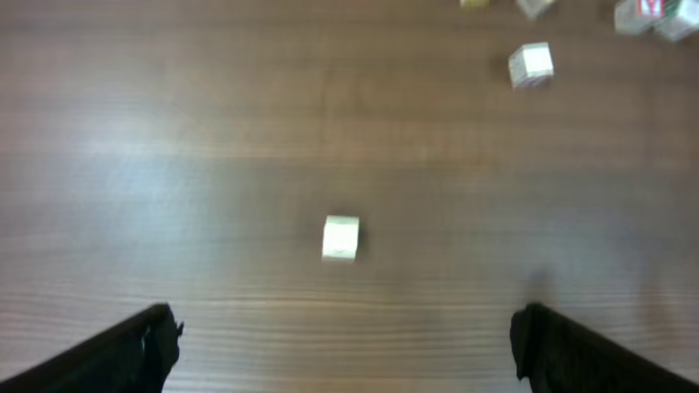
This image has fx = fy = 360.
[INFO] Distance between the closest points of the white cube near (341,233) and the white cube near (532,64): 22.8 cm
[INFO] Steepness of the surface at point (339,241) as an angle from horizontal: 4 deg
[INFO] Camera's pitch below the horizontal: 81 deg
